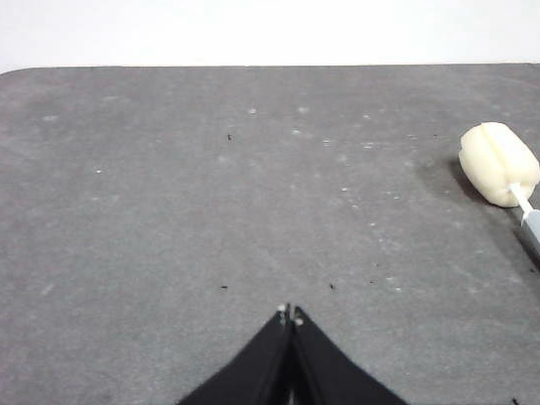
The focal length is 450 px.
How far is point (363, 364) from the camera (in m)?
0.253
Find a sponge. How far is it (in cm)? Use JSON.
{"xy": [495, 160], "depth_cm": 37.3}
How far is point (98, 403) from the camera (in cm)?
23.0
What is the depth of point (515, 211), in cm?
38.7
